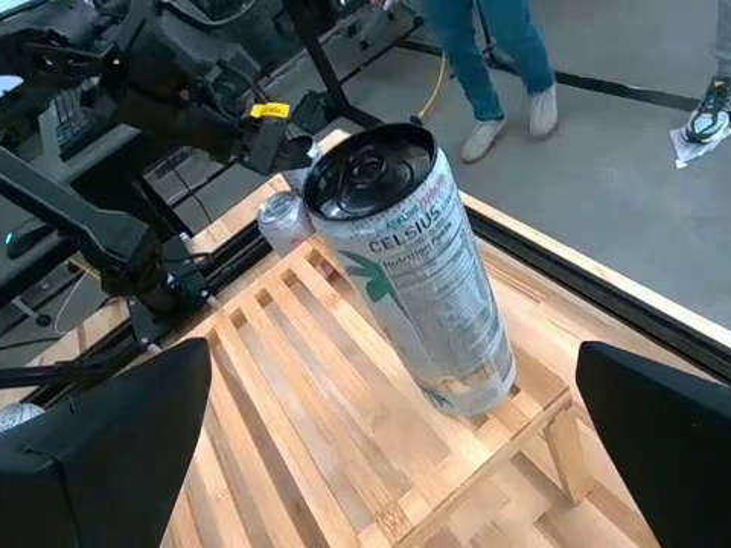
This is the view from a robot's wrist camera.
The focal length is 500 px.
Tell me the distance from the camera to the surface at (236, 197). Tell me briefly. It's roughly 2.73 metres from the lens.
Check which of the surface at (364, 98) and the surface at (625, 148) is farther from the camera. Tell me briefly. It's the surface at (364, 98).
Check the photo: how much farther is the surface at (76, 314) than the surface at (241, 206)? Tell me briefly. About 1.78 metres further away.
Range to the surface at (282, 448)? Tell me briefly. Approximately 0.31 metres.
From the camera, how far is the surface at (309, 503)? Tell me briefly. Approximately 0.28 metres.
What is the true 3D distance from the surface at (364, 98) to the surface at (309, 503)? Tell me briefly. Estimated: 2.86 metres.
